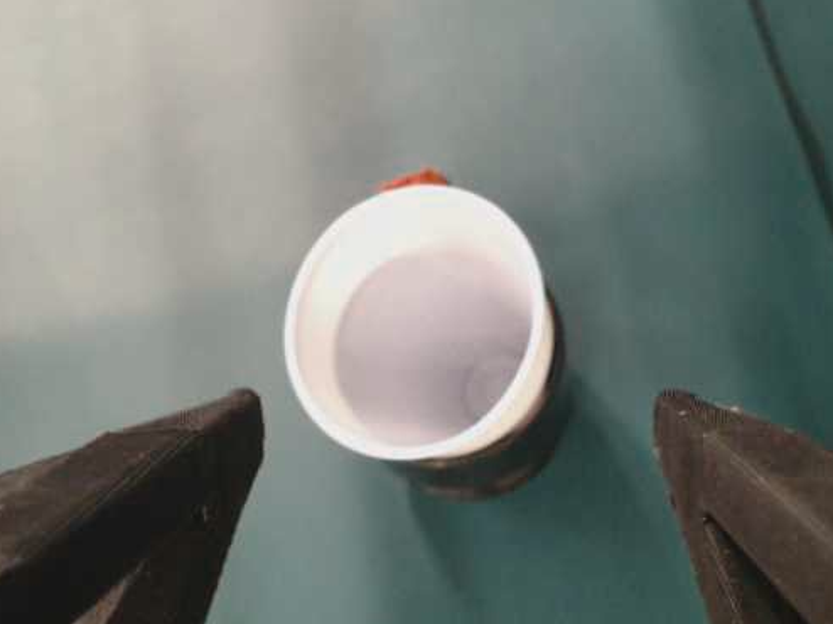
The cup measures 3.1 inches across.
The cup lies at roughly 13.7 inches from the camera.
